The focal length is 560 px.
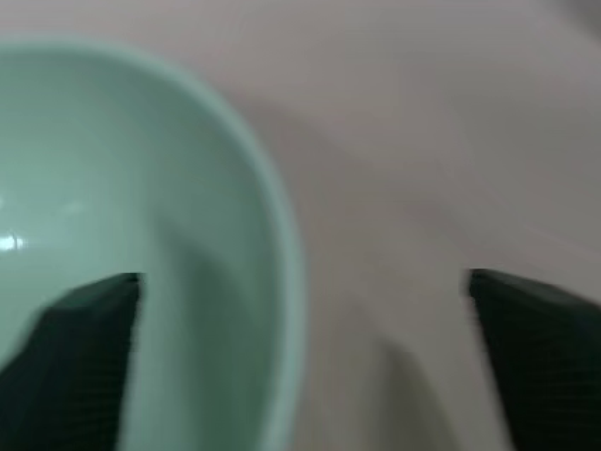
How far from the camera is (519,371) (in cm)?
8.8

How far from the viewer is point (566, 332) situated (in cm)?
7.7

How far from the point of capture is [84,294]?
8.6 centimetres

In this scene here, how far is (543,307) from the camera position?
0.083 metres

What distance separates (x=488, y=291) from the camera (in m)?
0.099
